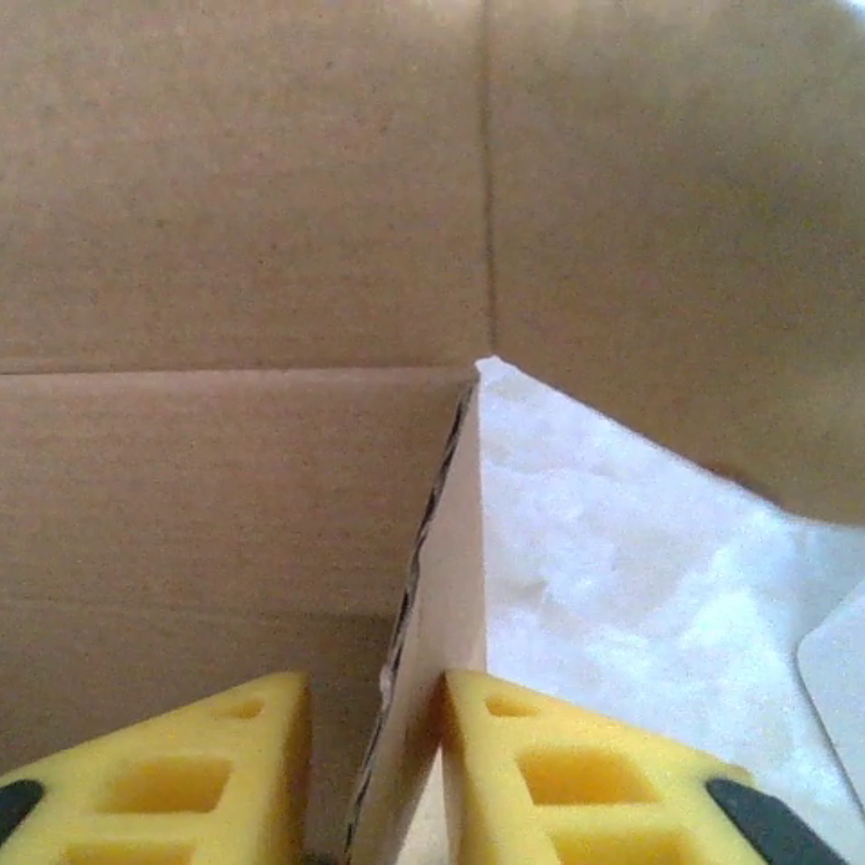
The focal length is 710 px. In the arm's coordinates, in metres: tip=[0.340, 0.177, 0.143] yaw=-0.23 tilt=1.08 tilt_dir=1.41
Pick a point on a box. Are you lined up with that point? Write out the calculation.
Box: at (159, 278)
Spot straight below the gripper: (435, 835)
Offset right in the image ≈ -0.019 m
Offset up in the image ≈ 0.036 m
Image right, in the arm's axes = (cos(yaw), sin(yaw)) = (cos(-0.23), sin(-0.23)) = (0.974, -0.228)
Image up, in the arm's axes = (-sin(yaw), cos(yaw)) = (0.228, 0.974)
Move = offset right × image right + offset up × image up = -0.019 × (0.974, -0.228) + 0.036 × (0.228, 0.974) = (-0.010, 0.039) m
New position = tip + move = (0.340, 0.177) + (-0.010, 0.039) = (0.330, 0.216) m
Distance to move = √((-0.010)² + 0.039²) = 0.040 m
Lined up (within 0.02 m)? 0.040 ≥ 0.02, so no
